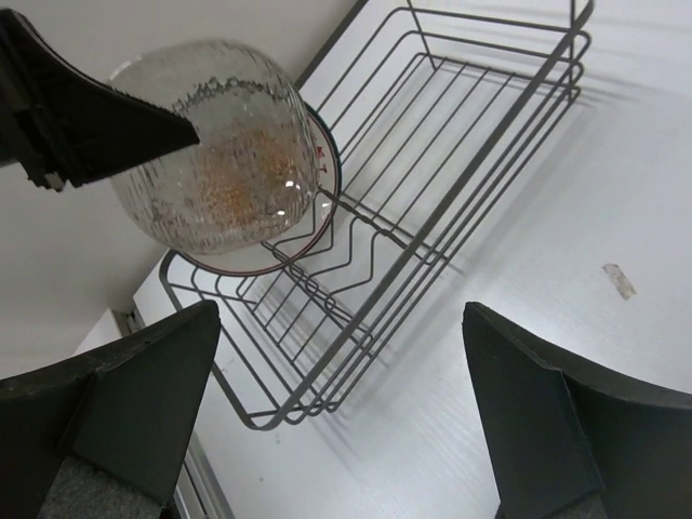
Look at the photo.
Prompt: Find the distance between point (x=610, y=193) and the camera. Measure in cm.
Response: 34.3cm

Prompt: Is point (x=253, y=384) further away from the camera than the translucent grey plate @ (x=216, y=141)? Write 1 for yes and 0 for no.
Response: 1

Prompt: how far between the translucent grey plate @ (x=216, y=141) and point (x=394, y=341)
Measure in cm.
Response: 23.0cm

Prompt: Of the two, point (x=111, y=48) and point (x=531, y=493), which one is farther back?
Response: Point (x=111, y=48)

